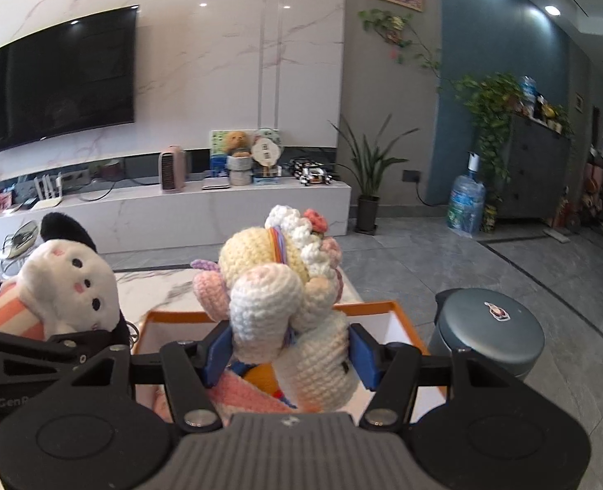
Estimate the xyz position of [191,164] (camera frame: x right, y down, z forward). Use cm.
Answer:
(-64.7, -48.4, 170.6)

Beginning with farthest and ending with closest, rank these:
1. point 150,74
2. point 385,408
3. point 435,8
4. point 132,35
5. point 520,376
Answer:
1. point 435,8
2. point 150,74
3. point 132,35
4. point 520,376
5. point 385,408

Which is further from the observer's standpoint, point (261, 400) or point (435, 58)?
point (435, 58)

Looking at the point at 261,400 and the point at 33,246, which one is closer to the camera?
the point at 261,400

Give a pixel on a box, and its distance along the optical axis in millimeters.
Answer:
(174,314), 313 millimeters

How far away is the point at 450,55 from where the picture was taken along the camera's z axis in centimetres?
174.6

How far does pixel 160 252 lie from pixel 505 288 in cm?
187.1

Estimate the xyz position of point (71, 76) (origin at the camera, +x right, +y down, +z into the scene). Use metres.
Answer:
(-1.237, -0.937, 1.138)

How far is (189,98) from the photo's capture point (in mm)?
1508

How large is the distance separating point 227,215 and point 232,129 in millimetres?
511

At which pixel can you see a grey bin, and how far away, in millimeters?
[491, 332], 474 millimeters

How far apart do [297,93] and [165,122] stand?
78.0 cm

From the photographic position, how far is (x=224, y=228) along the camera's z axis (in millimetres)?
1622

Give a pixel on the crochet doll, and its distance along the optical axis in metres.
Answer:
[285,304], 0.107 metres

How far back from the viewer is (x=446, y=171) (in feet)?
7.104

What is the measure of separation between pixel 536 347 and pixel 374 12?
2027mm

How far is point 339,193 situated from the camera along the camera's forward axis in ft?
5.670

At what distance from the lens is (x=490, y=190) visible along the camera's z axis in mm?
2047

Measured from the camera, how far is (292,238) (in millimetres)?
127

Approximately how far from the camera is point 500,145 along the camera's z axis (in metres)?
1.910
